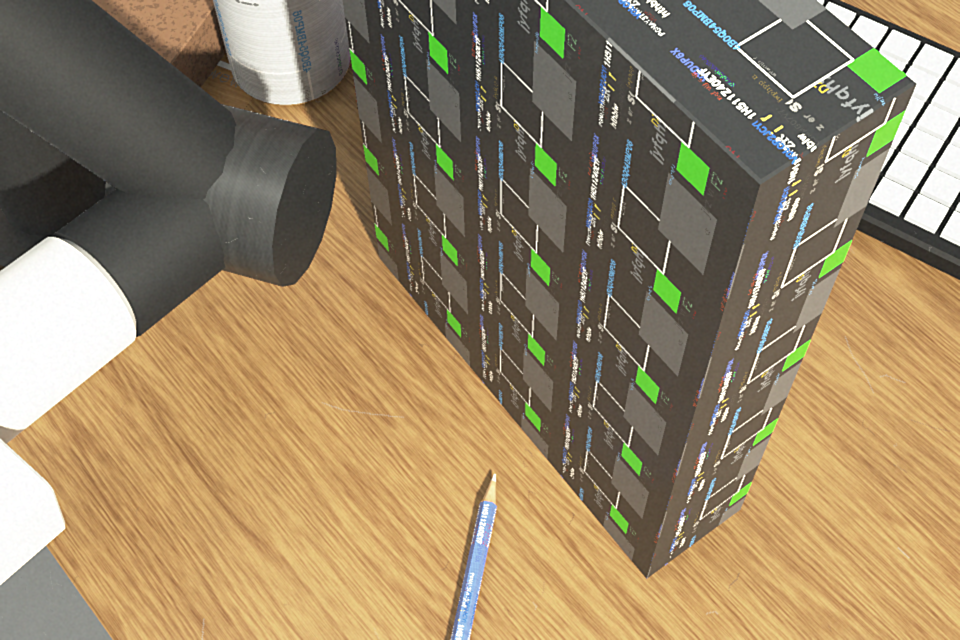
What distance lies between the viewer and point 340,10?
66.7cm

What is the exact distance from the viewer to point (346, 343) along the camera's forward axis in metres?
0.619

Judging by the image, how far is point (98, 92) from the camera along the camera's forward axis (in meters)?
0.456

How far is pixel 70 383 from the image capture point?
1.574ft

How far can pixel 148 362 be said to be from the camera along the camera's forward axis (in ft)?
2.018

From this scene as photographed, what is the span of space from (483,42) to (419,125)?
93 millimetres

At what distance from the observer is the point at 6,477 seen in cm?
43.6

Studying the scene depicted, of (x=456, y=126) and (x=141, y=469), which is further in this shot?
(x=141, y=469)

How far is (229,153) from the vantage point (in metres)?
0.504

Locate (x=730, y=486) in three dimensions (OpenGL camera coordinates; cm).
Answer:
(10.3, -6.8, -52.7)

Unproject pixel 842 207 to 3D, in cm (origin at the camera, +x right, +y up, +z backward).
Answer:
(10.3, 3.2, -36.4)

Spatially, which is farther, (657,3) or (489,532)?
(489,532)

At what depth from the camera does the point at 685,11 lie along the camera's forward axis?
13.51 inches

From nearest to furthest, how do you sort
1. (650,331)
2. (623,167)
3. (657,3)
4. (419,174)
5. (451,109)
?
1. (657,3)
2. (623,167)
3. (650,331)
4. (451,109)
5. (419,174)

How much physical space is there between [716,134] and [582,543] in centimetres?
28.4

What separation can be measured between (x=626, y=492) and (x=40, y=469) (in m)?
0.269

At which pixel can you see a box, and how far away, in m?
[625, 221], 0.387 m

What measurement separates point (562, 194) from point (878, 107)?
11.7 cm
